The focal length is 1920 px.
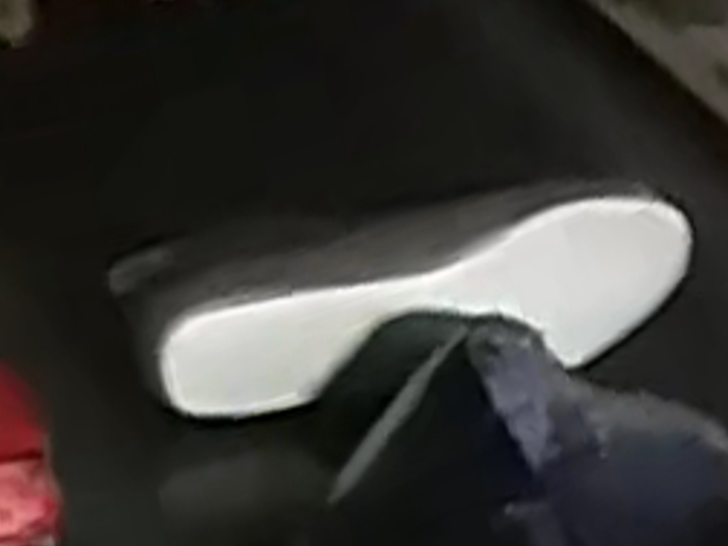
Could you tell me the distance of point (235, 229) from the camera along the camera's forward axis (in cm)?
102.9

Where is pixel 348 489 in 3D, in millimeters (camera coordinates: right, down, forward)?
(-7, 89, 789)

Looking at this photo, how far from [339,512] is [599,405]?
0.208 m

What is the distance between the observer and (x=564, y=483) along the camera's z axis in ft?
2.908

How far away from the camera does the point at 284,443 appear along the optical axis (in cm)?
99.9

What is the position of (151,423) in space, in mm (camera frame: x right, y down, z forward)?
(-109, 77, 984)

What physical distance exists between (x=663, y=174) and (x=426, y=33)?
232 millimetres

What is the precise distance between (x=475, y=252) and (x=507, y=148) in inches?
11.36

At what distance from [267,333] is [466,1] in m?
0.238

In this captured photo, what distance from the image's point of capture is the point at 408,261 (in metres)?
0.940

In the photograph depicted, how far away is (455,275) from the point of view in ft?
3.067

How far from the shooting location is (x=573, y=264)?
0.951 metres

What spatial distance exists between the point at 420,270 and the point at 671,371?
0.616 ft

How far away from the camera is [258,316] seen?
92.6 cm

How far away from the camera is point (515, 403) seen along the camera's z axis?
2.850 ft

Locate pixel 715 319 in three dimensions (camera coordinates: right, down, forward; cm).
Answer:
(18.3, 2.4, 100.4)

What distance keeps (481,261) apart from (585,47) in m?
0.231

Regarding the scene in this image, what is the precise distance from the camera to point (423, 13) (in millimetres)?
1063
